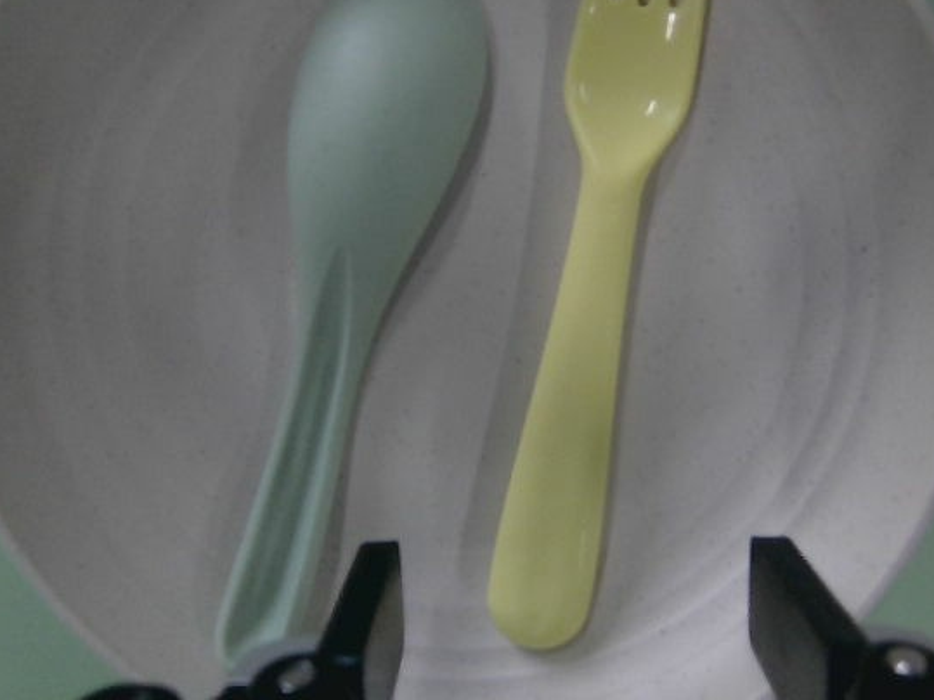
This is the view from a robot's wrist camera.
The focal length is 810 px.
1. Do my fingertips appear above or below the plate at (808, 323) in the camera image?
Below.
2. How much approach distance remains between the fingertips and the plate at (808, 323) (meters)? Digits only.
0.018
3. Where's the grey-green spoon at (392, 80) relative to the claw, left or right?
left
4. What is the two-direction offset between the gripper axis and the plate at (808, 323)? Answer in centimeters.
5.1 right / 4.8 up
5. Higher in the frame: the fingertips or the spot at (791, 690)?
The fingertips.
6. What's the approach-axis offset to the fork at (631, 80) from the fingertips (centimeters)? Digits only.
1.1
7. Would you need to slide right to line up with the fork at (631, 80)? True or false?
True.
